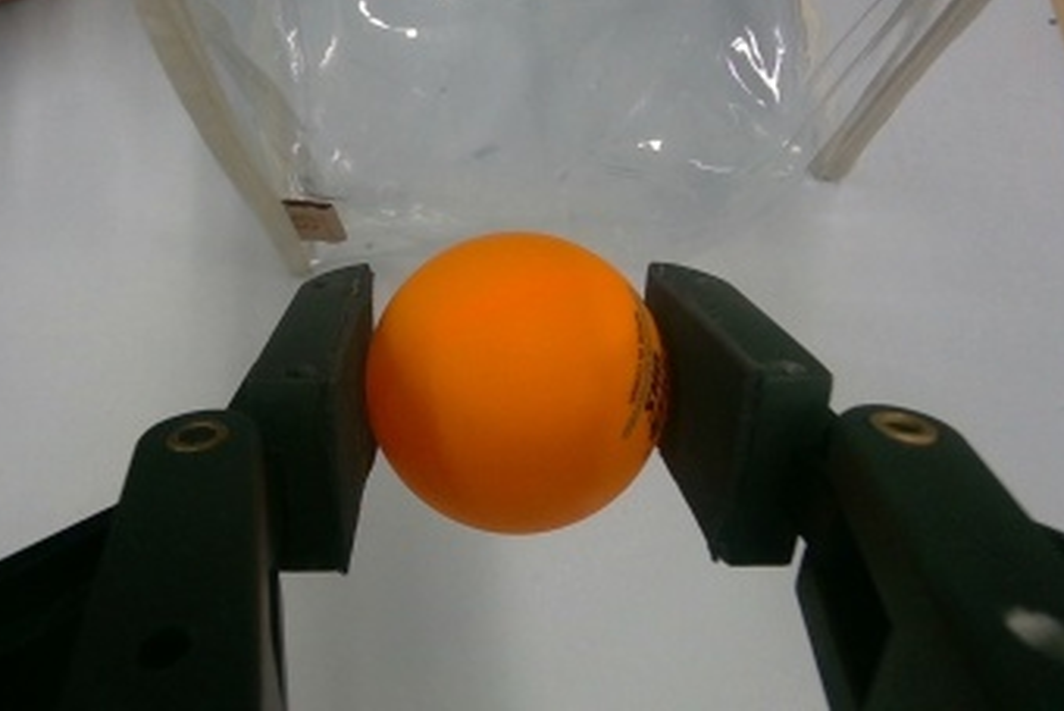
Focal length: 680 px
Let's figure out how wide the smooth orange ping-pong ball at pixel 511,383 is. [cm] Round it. Something like 4 cm.
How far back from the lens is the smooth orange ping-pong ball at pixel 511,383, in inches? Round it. About 3 in from the camera.
